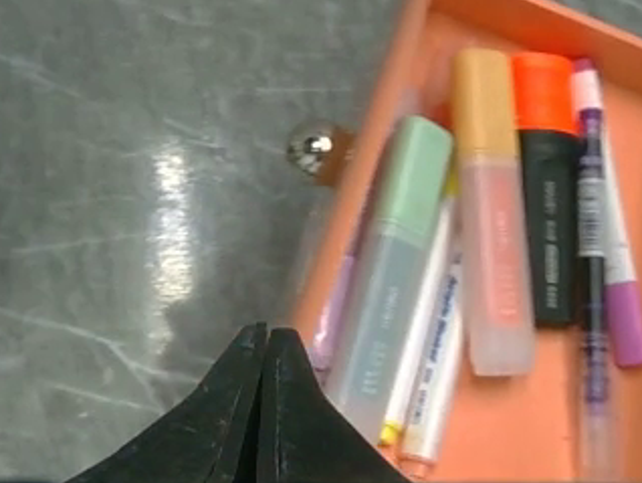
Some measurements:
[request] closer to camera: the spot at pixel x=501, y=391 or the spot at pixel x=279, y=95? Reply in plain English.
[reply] Checking the spot at pixel x=501, y=391 against the spot at pixel x=279, y=95, the one with less depth is the spot at pixel x=501, y=391.
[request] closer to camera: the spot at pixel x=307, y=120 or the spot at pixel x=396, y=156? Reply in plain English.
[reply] Checking the spot at pixel x=307, y=120 against the spot at pixel x=396, y=156, the one with less depth is the spot at pixel x=396, y=156.
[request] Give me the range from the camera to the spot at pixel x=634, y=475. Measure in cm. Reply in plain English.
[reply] From where the picture was taken, the spot at pixel x=634, y=475 is about 28.7 cm away.
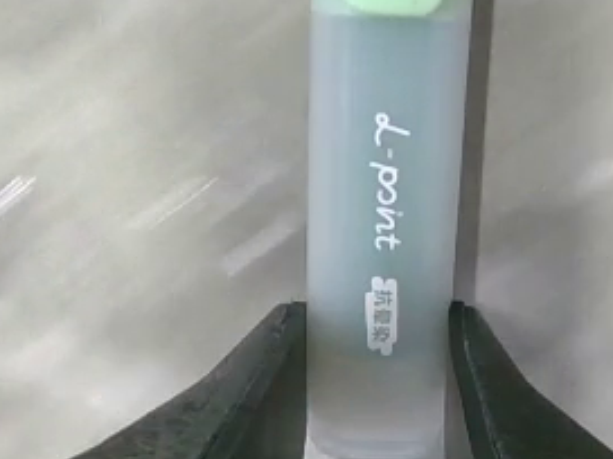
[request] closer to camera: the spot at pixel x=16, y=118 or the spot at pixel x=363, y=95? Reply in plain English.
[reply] Checking the spot at pixel x=16, y=118 against the spot at pixel x=363, y=95, the one with less depth is the spot at pixel x=363, y=95.
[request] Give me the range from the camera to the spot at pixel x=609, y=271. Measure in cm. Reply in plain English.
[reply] From where the picture was taken, the spot at pixel x=609, y=271 is about 14.5 cm away.
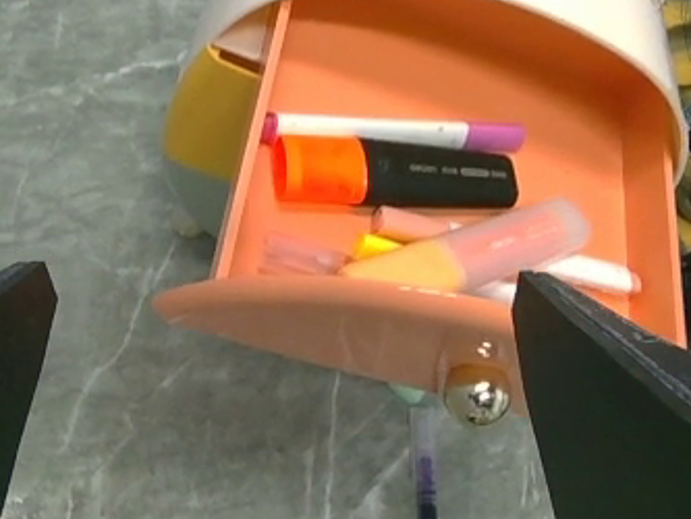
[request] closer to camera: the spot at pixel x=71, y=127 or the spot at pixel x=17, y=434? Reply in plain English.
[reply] Checking the spot at pixel x=71, y=127 against the spot at pixel x=17, y=434, the one with less depth is the spot at pixel x=17, y=434.
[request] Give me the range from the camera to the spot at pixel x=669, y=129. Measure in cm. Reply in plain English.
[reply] From where the picture was taken, the spot at pixel x=669, y=129 is about 35.6 cm away.
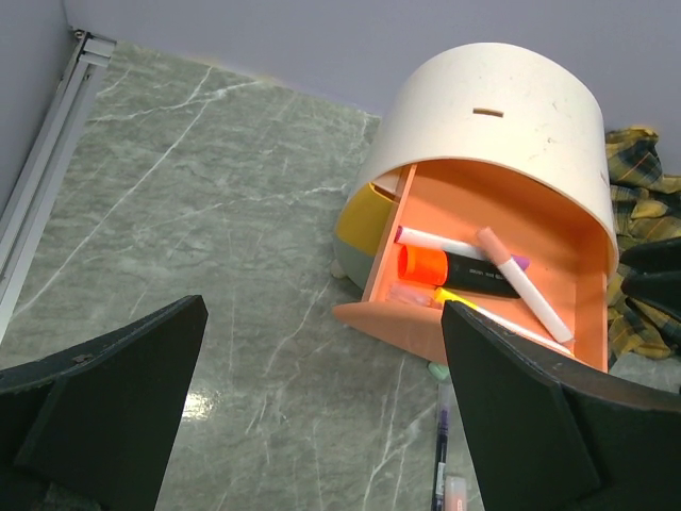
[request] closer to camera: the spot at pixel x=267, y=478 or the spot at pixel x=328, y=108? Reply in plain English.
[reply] Checking the spot at pixel x=267, y=478 against the spot at pixel x=328, y=108, the one with less depth is the spot at pixel x=267, y=478.
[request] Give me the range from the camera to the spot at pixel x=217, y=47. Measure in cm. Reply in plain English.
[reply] From where the picture was taken, the spot at pixel x=217, y=47 is about 54.2 cm away.
